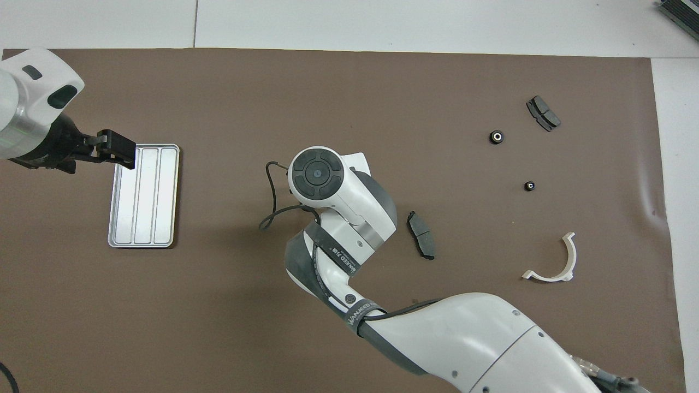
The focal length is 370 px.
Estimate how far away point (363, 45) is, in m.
0.936
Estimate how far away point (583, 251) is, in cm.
86.0
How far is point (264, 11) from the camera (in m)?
0.948
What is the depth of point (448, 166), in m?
0.892
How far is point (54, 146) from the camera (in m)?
0.449
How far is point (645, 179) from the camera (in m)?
0.890
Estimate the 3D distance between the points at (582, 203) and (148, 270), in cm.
102.0
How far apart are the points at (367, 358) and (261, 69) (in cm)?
72.6
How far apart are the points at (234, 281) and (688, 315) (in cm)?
103.5
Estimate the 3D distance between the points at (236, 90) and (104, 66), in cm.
33.5
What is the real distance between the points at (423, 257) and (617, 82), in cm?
65.3
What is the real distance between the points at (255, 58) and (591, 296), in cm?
97.3
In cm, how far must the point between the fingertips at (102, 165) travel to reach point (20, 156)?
16.1
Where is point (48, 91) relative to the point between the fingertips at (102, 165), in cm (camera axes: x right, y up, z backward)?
6.3, 6.5, 18.5
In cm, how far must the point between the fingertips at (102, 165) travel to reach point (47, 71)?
20.7
